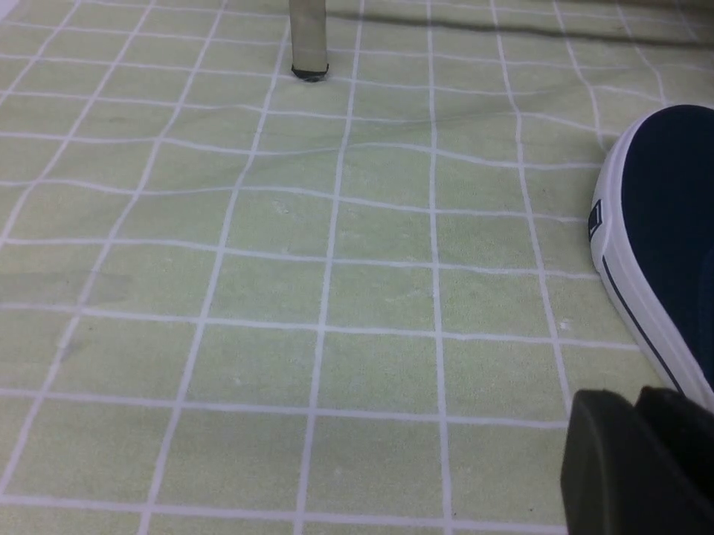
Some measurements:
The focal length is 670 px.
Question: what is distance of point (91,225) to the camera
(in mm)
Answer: about 310 millimetres

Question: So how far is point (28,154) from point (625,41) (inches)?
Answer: about 15 inches

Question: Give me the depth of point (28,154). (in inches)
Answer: about 14 inches

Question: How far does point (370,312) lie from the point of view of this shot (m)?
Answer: about 0.28 metres

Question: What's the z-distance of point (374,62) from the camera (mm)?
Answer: about 433 millimetres

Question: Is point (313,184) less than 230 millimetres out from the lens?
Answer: no

